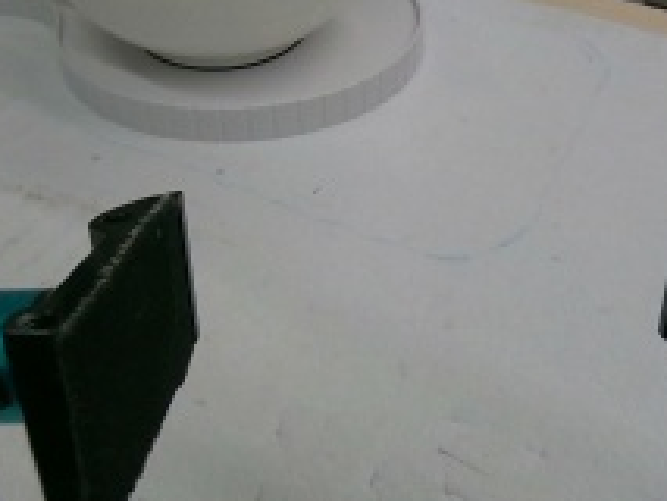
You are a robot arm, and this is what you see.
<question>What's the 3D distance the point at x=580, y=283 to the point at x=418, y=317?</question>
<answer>5.6 centimeters</answer>
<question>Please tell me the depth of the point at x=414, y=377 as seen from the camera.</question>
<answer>19.1 centimeters</answer>
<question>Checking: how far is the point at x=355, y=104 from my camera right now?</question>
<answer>28.1 centimeters</answer>
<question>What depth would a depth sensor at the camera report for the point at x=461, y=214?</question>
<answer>24.0 centimeters</answer>
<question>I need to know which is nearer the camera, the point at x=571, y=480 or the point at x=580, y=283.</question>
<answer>the point at x=571, y=480</answer>
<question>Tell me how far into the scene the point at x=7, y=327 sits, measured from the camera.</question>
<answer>7.6 centimeters</answer>
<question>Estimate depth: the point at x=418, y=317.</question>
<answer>20.7 centimeters</answer>
